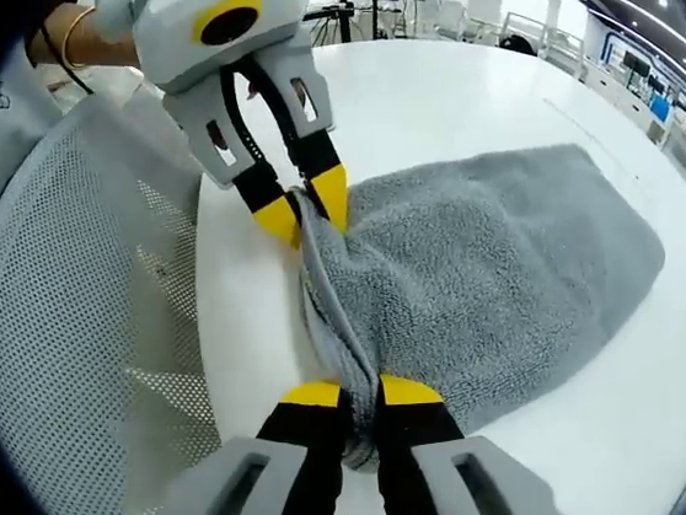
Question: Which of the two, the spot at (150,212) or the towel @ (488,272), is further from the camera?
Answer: the spot at (150,212)

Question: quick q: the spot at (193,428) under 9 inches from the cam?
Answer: yes

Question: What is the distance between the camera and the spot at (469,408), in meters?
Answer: 0.102 meters

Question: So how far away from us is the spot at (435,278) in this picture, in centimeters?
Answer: 14.2 centimeters

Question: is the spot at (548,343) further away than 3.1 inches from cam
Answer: yes

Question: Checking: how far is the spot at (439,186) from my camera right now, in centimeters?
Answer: 17.9 centimeters

